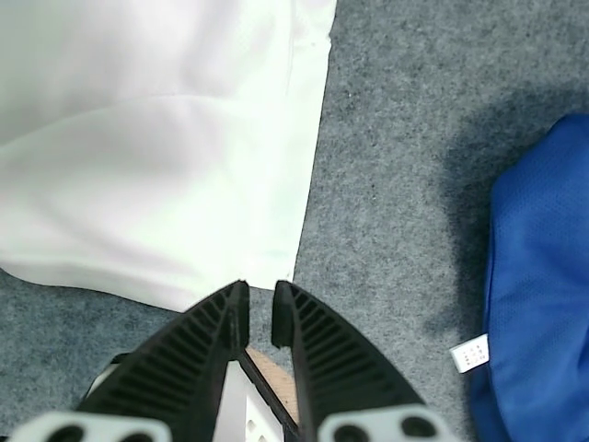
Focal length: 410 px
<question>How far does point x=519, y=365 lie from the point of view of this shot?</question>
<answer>Approx. 19.4 centimetres.</answer>
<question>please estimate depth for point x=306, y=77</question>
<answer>Approx. 17.1 centimetres.</answer>
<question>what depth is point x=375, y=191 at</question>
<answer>Approx. 18.6 centimetres.</answer>
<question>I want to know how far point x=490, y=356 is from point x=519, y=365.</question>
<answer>Approx. 1.4 centimetres.</answer>
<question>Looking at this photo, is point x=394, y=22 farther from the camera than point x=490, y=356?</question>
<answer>Nope.</answer>
